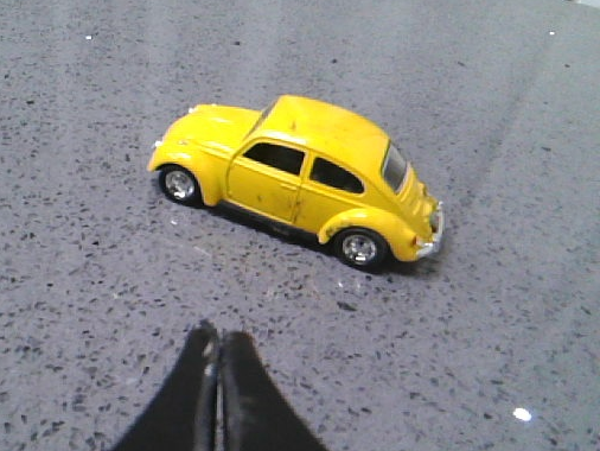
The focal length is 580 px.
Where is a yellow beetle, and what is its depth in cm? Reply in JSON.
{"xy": [306, 164], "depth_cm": 19.5}
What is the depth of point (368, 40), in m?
0.39
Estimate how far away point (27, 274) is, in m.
0.18
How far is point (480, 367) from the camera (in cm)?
17.8
